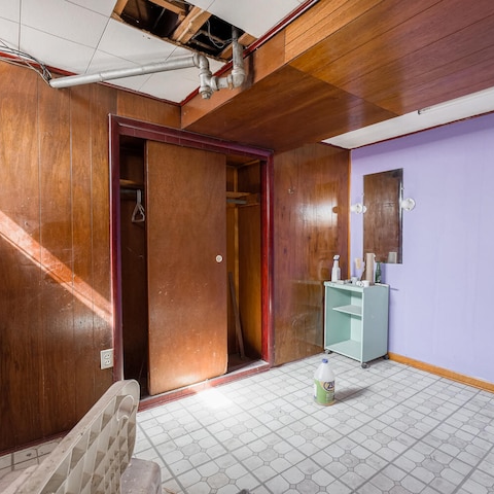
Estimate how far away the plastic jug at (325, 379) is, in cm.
223.6
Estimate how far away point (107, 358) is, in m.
2.045
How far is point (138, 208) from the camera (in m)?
2.596
